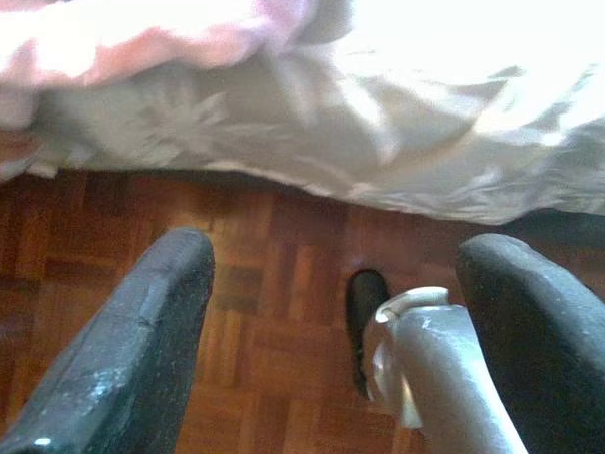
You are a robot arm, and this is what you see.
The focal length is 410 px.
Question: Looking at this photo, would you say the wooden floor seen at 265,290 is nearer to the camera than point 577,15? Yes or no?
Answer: No

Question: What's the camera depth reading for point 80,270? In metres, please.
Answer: 0.730 metres

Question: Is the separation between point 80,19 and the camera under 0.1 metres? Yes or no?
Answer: No

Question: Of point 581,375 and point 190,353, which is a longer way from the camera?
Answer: Point 190,353

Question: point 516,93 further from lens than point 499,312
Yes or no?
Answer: Yes

